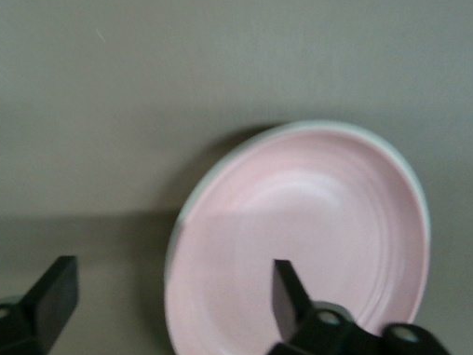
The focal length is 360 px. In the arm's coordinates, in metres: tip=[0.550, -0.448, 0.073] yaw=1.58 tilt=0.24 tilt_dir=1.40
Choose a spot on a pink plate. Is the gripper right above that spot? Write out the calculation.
Pink plate: at (319, 196)
Where the gripper would land: (154, 224)
Offset right in the image ≈ 0.113 m
Offset up in the image ≈ 0.013 m
Image right, in the arm's axes = (cos(yaw), sin(yaw)) = (cos(1.58), sin(1.58)) = (-0.009, 1.000)
Image up, in the arm's axes = (-sin(yaw), cos(yaw)) = (-1.000, -0.009)
Move = offset right × image right + offset up × image up = 0.113 × (-0.009, 1.000) + 0.013 × (-1.000, -0.009) = (-0.014, 0.113) m
Target = tip + move = (0.550, -0.448) + (-0.014, 0.113) = (0.536, -0.335) m
Length of the move = √((-0.014)² + 0.113²) = 0.114 m
Lined up (within 0.02 m)? 0.114 ≥ 0.02, so no
